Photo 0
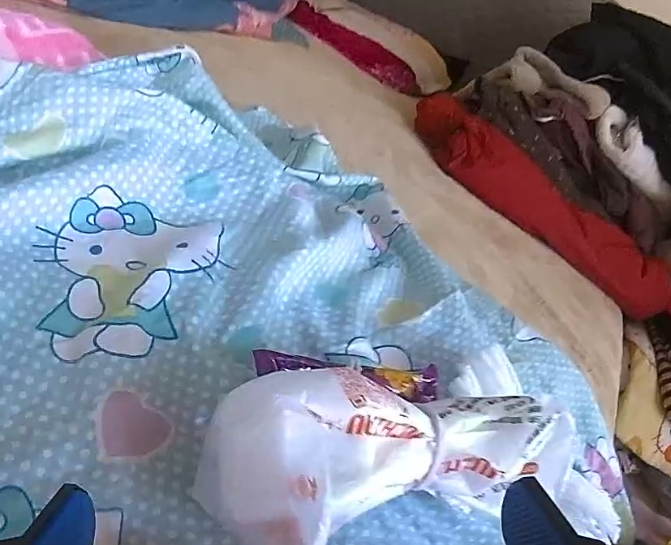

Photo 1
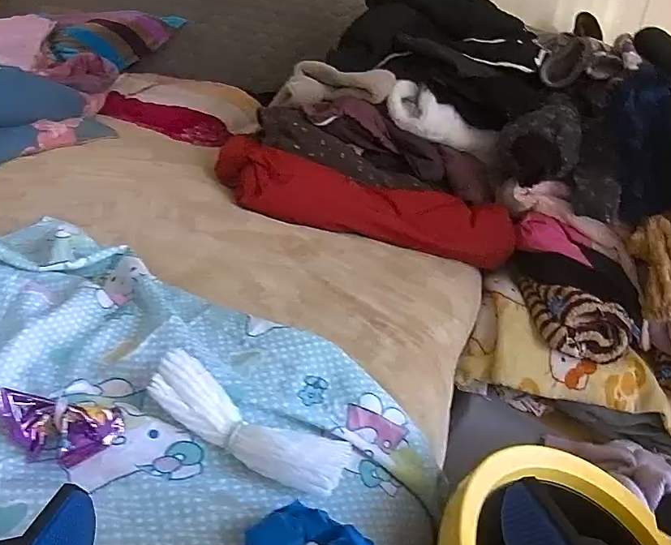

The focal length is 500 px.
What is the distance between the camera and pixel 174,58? 57.8 inches
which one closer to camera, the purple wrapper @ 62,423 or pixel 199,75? The purple wrapper @ 62,423
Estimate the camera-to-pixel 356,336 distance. 20.5 inches
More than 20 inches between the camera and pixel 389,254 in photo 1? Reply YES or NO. YES
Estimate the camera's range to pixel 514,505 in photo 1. 4.0 inches
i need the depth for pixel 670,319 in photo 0 31.8 inches
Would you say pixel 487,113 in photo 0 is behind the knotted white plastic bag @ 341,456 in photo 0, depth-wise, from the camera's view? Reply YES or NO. YES
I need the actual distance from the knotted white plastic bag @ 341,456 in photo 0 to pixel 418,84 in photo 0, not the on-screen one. 44.6 inches
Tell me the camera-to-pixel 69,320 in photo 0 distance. 7.5 inches
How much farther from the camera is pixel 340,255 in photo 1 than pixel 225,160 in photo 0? 16.0 inches
